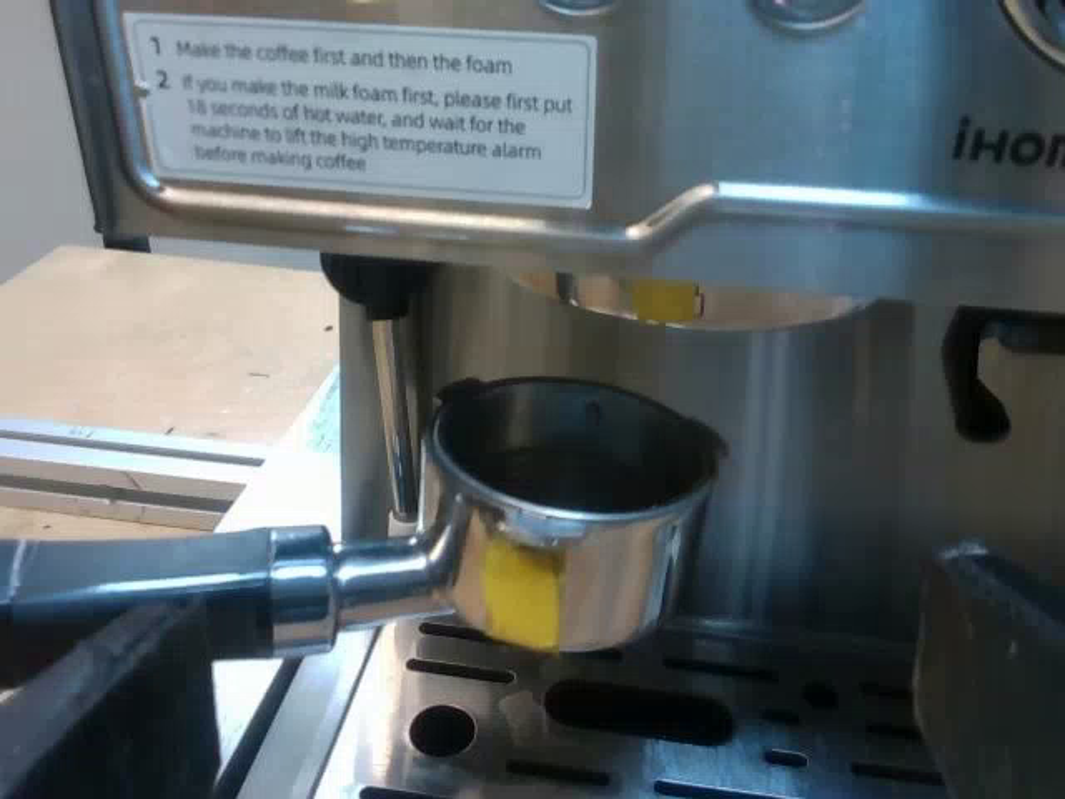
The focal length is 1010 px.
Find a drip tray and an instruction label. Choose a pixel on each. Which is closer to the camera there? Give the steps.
Drip tray: pixel (460, 714), depth ≈ 30.1 cm
Instruction label: pixel (375, 109), depth ≈ 15.3 cm
Depths: 15.3 < 30.1
Closer to the camera: instruction label
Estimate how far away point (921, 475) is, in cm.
30.2
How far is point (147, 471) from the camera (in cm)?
44.5
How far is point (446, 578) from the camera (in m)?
0.215
